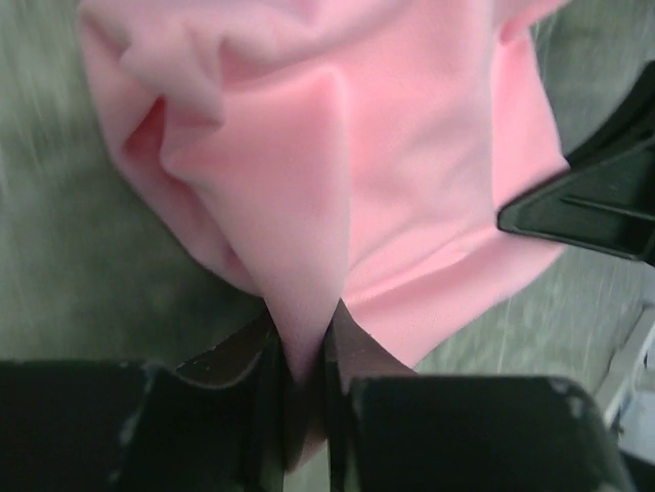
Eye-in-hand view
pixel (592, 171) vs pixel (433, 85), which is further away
Of pixel (592, 171) and pixel (433, 85), the one sitting further away is pixel (592, 171).
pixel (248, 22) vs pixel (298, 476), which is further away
Of pixel (248, 22) and pixel (298, 476), the one sitting further away is pixel (298, 476).
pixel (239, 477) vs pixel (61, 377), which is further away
Of pixel (239, 477) and pixel (61, 377), the one sitting further away is pixel (239, 477).
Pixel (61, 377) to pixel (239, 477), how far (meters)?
The segment joining pixel (61, 377) and pixel (239, 477) has a length of 0.046 m.
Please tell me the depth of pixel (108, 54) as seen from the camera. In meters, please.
The z-distance from the camera to pixel (108, 54) is 0.105 m.
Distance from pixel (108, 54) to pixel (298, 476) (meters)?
Straight-line distance, pixel (298, 476) to pixel (108, 54): 0.168 m.
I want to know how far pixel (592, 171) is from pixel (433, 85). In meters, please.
As the crow flies, pixel (592, 171) to pixel (433, 85) is 0.111 m.
